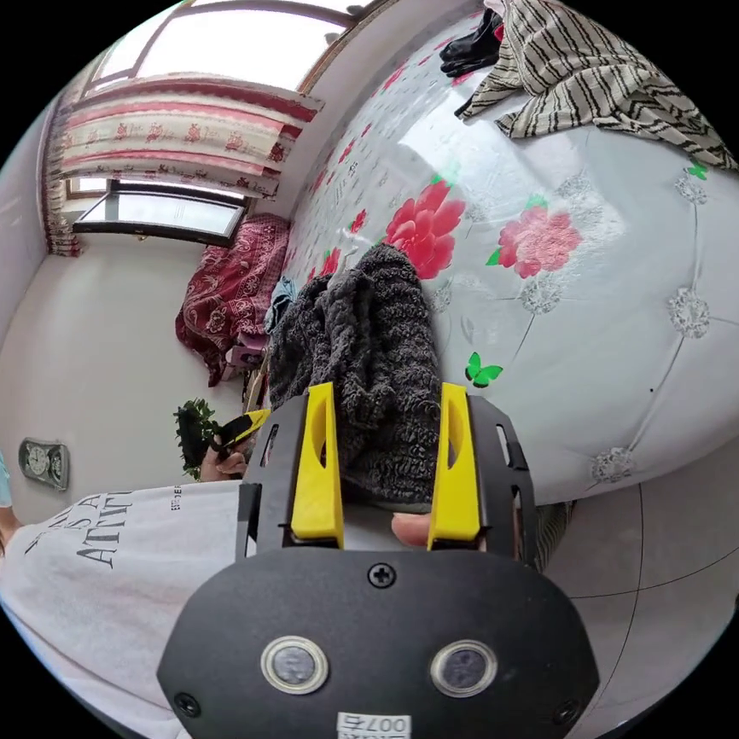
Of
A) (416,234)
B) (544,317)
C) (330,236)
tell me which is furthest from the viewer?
(330,236)

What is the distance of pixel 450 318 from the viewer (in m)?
0.263

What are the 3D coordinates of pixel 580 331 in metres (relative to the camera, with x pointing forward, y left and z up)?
(0.141, -0.162, 0.033)

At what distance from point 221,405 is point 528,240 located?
1920mm

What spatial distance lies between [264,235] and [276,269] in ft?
1.439

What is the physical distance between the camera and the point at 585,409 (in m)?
0.129

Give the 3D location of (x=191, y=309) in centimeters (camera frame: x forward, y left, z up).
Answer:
(136.6, 121.6, 43.6)

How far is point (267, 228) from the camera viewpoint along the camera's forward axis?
1753 mm

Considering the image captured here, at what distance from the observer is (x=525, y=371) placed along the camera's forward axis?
0.584 feet

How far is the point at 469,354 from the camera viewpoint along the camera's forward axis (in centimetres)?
23.1

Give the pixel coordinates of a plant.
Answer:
(194, 437)

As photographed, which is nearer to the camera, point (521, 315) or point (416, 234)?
point (521, 315)

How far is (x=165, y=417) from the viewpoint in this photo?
133.9 centimetres

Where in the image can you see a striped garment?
[594,67]

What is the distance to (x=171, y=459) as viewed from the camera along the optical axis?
4.130 ft

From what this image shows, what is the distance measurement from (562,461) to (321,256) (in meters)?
0.888

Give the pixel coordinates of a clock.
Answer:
[43,462]

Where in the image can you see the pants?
(363, 357)

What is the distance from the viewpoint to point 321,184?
1205 mm

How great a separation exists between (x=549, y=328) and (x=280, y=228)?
2206 millimetres
